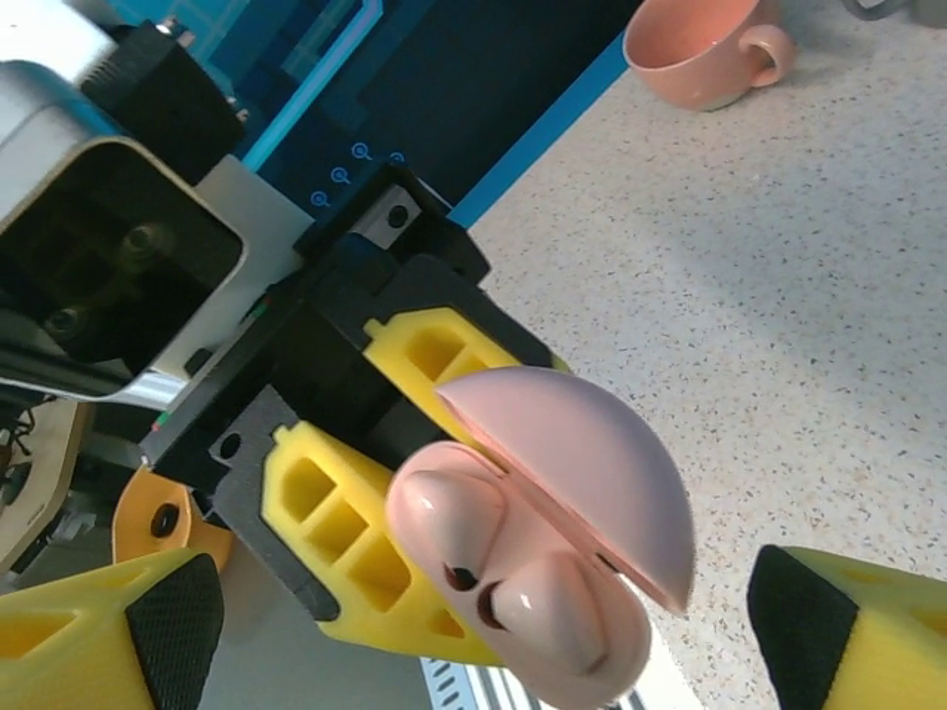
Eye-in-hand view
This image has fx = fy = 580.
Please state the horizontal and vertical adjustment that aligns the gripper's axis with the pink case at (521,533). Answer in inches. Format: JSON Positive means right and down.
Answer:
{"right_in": 0.2, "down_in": -0.4}
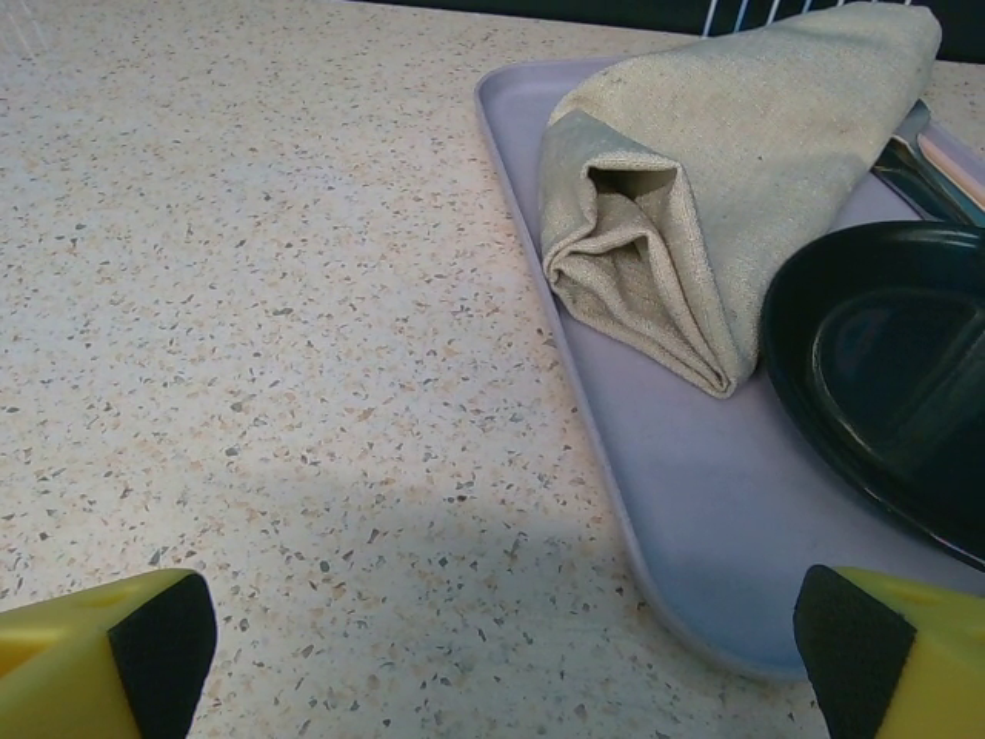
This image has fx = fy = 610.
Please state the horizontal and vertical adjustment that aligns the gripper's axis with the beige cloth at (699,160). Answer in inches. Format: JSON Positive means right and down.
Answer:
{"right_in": 3.4, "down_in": -1.6}
